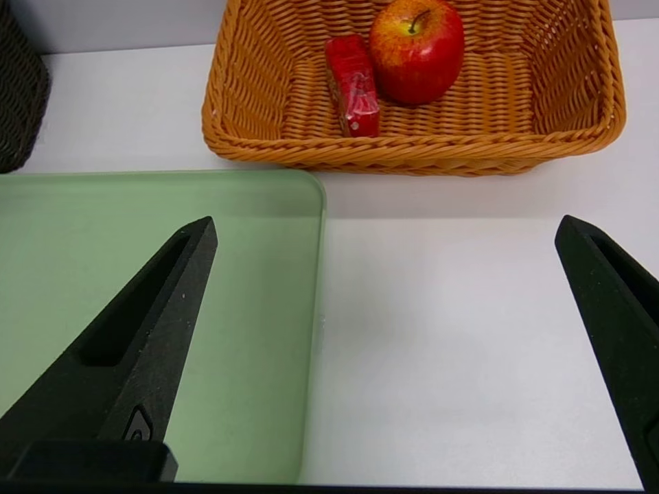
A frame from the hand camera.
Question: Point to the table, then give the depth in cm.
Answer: (453, 330), 33.8cm

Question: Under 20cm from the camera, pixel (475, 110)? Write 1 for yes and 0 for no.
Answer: 0

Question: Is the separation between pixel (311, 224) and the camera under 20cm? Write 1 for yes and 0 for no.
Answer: 0

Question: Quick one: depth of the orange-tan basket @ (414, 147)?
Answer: 29.9cm.

